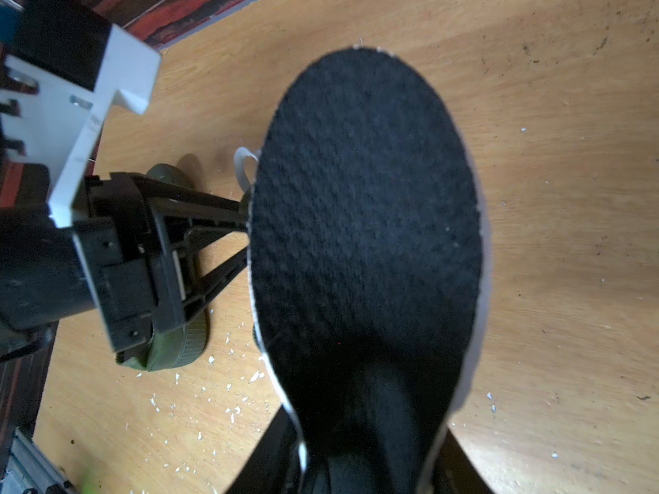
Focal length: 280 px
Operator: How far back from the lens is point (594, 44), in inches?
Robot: 7.2 inches
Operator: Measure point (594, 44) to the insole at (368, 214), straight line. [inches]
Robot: 9.9 inches
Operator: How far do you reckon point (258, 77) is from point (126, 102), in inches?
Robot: 10.9 inches
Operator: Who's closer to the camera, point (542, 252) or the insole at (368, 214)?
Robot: the insole at (368, 214)
